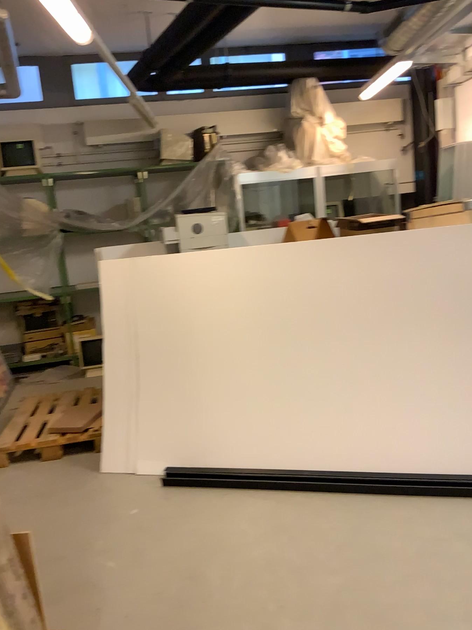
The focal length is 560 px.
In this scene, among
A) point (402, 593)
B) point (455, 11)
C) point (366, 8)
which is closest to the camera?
point (402, 593)

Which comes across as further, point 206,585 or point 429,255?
point 429,255

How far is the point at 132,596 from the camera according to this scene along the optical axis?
2.38 meters

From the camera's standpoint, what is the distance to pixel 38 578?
2.51m

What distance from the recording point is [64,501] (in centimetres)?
323

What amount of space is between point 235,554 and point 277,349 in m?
1.22

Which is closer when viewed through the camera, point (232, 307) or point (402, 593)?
point (402, 593)

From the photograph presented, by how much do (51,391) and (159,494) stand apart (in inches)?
83.7

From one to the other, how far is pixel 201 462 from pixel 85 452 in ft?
3.17

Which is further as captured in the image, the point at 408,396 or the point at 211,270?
the point at 211,270

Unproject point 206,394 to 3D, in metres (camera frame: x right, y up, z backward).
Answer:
(-0.19, -0.50, -3.51)

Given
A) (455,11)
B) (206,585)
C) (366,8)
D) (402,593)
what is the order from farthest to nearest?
1. (366,8)
2. (455,11)
3. (206,585)
4. (402,593)

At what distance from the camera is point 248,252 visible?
11.2 feet

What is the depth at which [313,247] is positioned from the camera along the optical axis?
3.29 meters

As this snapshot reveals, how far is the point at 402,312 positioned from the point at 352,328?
291 mm

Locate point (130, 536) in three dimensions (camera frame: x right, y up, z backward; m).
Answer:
(-0.53, -1.11, -2.83)

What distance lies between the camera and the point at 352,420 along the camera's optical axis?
3.25 meters

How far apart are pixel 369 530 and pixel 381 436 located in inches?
25.3

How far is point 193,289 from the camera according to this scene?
3533 mm

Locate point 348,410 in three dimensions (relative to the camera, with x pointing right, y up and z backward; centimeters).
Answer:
(65, -55, -326)

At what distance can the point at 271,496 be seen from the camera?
10.2 ft

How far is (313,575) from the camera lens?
2.41 metres

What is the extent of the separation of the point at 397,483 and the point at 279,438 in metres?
0.71
